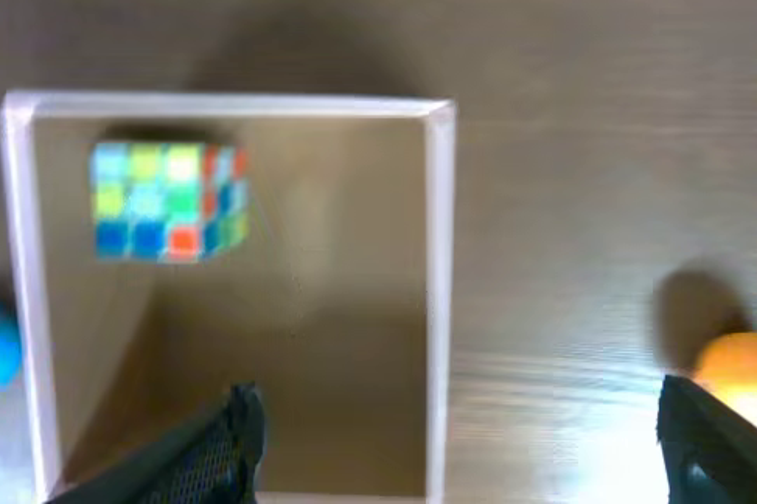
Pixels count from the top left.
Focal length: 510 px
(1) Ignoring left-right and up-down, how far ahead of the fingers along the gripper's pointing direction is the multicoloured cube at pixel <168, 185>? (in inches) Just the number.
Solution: 6.6
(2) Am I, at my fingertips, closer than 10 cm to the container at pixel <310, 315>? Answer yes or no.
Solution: no
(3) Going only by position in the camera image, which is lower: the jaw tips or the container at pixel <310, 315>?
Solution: the jaw tips
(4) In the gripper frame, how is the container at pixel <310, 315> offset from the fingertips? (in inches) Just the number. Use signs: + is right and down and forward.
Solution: (-3.6, 4.6, 7.8)
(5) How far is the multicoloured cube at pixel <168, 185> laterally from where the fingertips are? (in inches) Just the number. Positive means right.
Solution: -5.7
